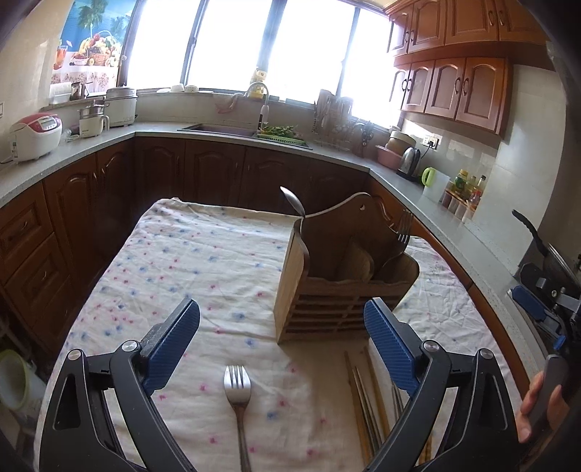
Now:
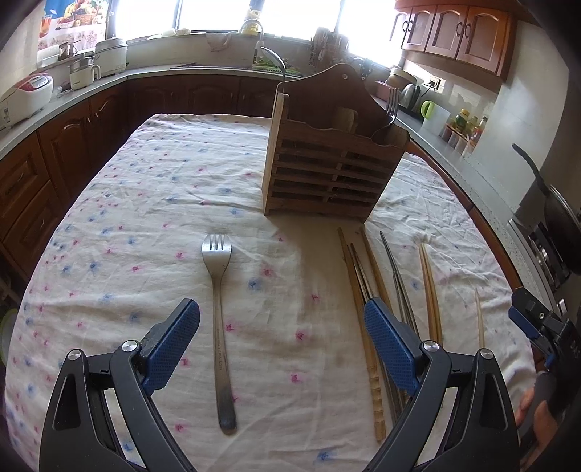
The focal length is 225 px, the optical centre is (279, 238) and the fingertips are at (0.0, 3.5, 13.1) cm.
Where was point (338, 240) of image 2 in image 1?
[344, 365]
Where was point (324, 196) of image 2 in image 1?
[333, 328]
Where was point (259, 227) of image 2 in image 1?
[274, 359]
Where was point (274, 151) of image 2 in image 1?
[291, 299]
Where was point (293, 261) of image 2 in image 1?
[305, 391]
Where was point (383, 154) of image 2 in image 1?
[393, 291]
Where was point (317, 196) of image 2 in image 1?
[327, 329]
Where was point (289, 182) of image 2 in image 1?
[303, 322]
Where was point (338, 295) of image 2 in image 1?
[343, 416]
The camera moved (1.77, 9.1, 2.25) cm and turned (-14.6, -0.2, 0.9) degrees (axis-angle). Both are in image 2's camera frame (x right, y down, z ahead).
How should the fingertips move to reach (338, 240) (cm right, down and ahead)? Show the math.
Same point in image 1: (344, 365)
Lens distortion: too large to triangulate
Depth by eye ≈ 25.8 cm
Right of the camera ≈ 6.9 cm
Down from the camera ≈ 0.3 cm
From the fingertips = (right, down, depth) − fingertips = (6.9, 0.3, 25.8) − (0.0, 3.5, 13.1) = (6.9, -3.2, 12.7) cm
If I closed now, would that point be between the fingertips? no
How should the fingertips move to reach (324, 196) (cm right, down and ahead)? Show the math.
Same point in image 1: (333, 328)
Lens distortion: too large to triangulate
Depth by eye ≈ 25.1 cm
Right of the camera = (x − centre x) × depth / focal length = (324 − 279) × 25.1 / 225 = 5.0 cm
Down from the camera = (y − centre y) × depth / focal length = (196 − 238) × 25.1 / 225 = -4.7 cm
From the fingertips = (right, down, depth) − fingertips = (5.0, -4.7, 25.1) − (0.0, 3.5, 13.1) = (5.0, -8.2, 12.0) cm
If I closed now, would that point be between the fingertips? no
